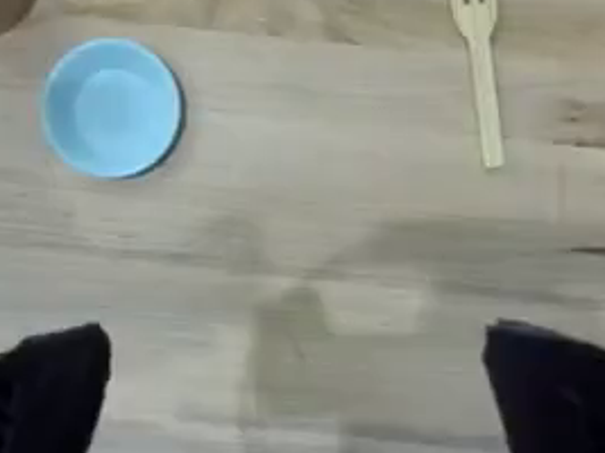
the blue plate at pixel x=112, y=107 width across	3.2 inches.
